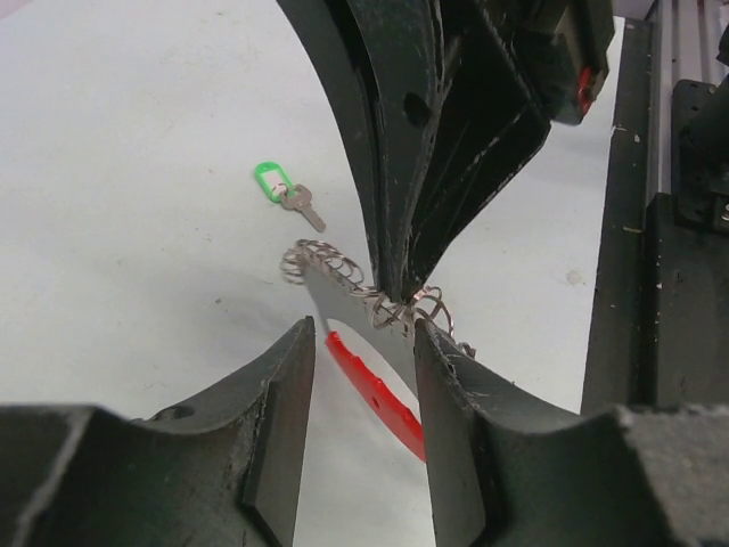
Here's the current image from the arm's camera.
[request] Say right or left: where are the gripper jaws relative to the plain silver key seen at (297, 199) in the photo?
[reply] right
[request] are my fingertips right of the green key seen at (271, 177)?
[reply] yep
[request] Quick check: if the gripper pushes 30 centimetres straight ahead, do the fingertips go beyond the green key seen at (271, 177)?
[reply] yep
